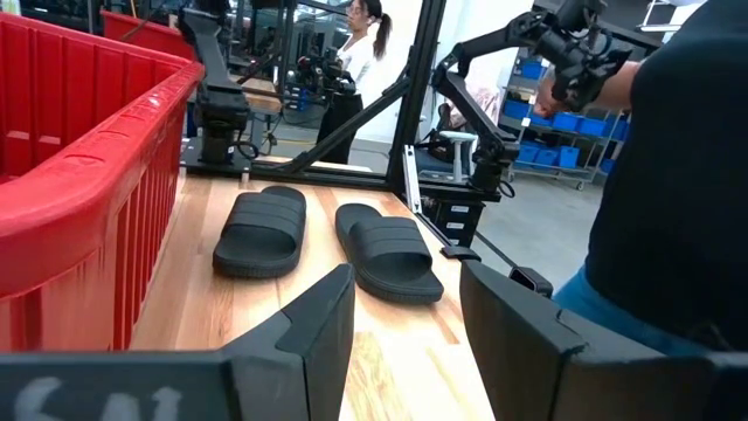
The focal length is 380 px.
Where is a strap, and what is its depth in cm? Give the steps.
Pixel: (382, 235)
Endpoints: (350, 239), (423, 242)
Size in the image = √((423 - 350)² + (242 - 239)²) = 73 px
True size ≈ 9.3 cm
Depth = focal length × true size / size in the image = 380 × 9.3 / 73 = 48.4 cm
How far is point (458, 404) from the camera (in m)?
0.321
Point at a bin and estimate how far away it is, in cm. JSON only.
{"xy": [95, 91], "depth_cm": 50.0}
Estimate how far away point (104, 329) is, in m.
0.204
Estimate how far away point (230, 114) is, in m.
0.669
